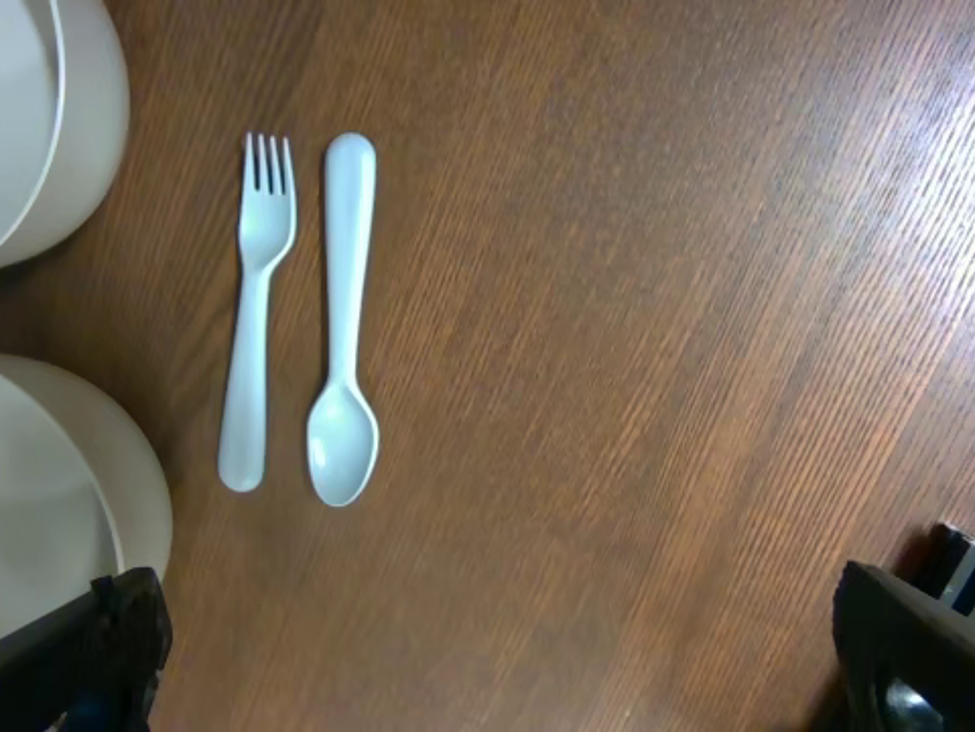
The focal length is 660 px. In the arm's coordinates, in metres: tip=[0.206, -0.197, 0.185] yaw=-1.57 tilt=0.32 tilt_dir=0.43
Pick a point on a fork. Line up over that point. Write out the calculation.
Fork: pixel (267, 230)
Going straight down, the gripper lands at: (547, 381)
Gap right in the picture ~ -0.124 m
Gap up in the picture ~ 0.065 m
Picture right, in the arm's axes = (cos(yaw), sin(yaw)) = (cos(-1.57), sin(-1.57)) = (0.001, -1.000)
Picture up, in the arm's axes = (-sin(yaw), cos(yaw)) = (1.000, 0.001)
Move = gap right * picture right + gap up * picture up = -0.124 * (0.001, -1.000) + 0.065 * (1.000, 0.001) = (0.065, 0.124) m
Goal = tip + move = (0.206, -0.197) + (0.065, 0.124) = (0.271, -0.073) m
Length of the move = sqrt(0.065**2 + 0.124**2) = 0.140 m
Lined up before the move (within 0.02 m)? 0.140 >= 0.02, so no
